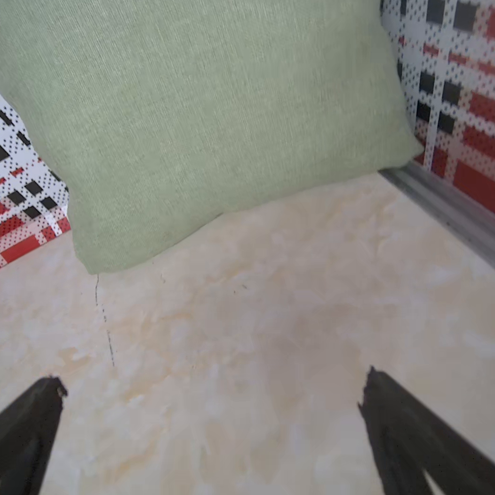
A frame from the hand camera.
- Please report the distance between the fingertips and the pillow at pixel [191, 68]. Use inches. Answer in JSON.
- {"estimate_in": 9.6}
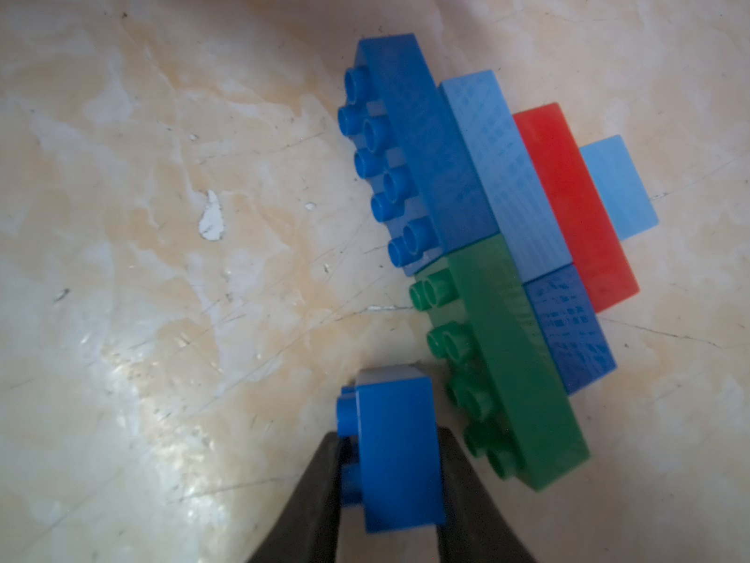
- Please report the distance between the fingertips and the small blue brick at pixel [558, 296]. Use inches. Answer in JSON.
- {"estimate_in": 2.7}
